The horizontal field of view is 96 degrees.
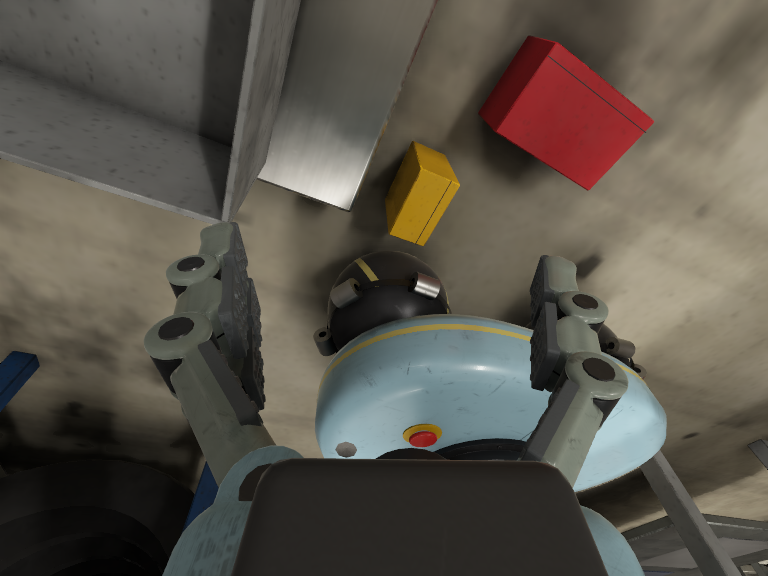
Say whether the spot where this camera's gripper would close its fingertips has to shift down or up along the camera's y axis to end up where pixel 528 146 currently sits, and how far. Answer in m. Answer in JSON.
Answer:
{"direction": "up", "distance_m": 0.150}

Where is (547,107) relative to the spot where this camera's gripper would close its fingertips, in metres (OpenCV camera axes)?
(0.166, -0.180, 0.213)

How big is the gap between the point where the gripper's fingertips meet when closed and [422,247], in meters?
0.417

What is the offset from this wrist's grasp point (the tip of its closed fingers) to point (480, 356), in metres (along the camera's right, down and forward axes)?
(0.096, 0.078, 0.210)

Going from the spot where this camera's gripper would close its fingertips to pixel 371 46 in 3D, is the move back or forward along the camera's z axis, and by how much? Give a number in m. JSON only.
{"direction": "forward", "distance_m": 0.168}

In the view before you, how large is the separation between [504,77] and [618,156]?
15.9cm

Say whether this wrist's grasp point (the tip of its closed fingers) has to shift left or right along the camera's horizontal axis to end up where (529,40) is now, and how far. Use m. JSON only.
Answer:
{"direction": "right", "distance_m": 0.153}

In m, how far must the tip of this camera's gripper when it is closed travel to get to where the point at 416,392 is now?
0.246

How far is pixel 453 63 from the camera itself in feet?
1.290

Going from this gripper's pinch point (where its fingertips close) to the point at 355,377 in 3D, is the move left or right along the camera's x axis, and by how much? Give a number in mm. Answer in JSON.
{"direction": "left", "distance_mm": 34}

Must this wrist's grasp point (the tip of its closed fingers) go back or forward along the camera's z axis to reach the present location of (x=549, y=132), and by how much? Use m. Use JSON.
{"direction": "forward", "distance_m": 0.229}

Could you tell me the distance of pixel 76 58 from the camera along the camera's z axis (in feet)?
0.999

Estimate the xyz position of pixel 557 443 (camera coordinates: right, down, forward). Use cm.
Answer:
(3.8, 3.4, 7.6)

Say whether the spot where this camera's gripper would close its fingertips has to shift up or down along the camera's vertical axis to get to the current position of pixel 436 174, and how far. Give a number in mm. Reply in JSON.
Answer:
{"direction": "up", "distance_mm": 118}

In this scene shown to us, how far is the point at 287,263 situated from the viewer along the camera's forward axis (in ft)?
1.847

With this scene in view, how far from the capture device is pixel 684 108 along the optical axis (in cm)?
43.6

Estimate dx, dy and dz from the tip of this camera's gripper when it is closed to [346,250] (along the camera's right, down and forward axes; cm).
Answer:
(-6.3, -5.3, 40.6)

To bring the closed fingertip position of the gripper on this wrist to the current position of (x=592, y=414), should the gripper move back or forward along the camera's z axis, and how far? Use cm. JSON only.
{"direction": "back", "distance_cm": 6.0}

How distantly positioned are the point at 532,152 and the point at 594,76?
0.084 metres

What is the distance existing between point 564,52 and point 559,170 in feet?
0.392
